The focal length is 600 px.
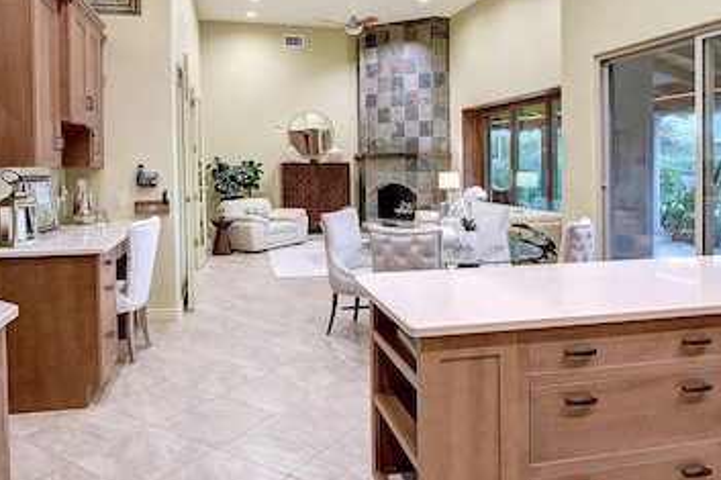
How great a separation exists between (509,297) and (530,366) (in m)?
0.32

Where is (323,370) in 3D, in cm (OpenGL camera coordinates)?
(-25, -87, -409)

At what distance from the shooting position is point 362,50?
10778 mm

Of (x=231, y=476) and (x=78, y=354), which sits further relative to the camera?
(x=78, y=354)

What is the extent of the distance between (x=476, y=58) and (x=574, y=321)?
8087mm

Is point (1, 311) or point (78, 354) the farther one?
point (78, 354)

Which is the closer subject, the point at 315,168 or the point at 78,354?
the point at 78,354

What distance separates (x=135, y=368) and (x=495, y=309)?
2.98 m

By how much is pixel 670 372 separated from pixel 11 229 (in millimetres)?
3353

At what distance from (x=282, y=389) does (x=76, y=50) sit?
263cm

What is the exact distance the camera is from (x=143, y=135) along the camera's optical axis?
4.94 m

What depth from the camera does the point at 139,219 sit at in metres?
5.01

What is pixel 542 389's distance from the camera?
1855 mm

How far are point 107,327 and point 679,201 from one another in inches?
170

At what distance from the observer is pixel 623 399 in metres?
1.93

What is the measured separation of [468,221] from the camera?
16.1 feet

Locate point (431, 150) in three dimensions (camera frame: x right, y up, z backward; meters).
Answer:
(1.23, 1.57, -10.37)

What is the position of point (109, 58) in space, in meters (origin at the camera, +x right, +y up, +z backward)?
(-2.08, 1.51, -4.84)

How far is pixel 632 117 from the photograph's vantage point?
17.2ft

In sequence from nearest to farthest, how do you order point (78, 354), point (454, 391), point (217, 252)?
point (454, 391)
point (78, 354)
point (217, 252)

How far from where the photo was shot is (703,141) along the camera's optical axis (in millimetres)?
4500

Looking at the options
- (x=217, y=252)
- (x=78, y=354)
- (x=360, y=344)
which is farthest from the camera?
(x=217, y=252)

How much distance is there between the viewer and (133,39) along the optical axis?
4862 millimetres
